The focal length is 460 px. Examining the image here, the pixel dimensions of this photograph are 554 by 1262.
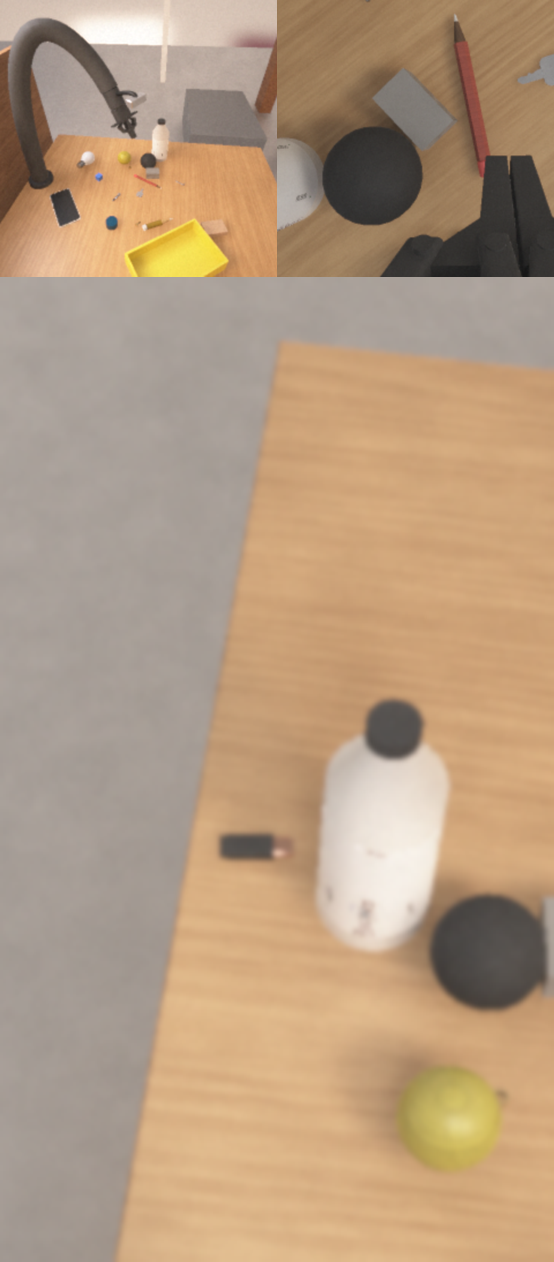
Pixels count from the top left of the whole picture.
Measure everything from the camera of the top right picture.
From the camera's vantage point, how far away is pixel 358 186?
11.47 inches

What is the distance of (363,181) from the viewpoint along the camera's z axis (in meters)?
0.291

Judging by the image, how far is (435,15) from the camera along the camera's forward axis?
0.345 metres

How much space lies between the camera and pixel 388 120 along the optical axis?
1.165ft

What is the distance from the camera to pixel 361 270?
0.363 meters

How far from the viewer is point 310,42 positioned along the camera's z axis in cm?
36.6
